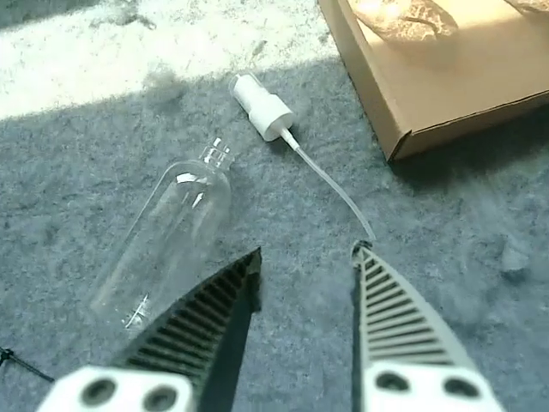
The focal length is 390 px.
* **true width of the bottle:** 0.050 meters
* **longest extent of the bottle:** 0.122 meters
* **the cardboard box @ (430, 87)–the bottle @ (155, 266) distance:** 0.194 meters
* **lens-to-cardboard box distance:** 0.231 meters
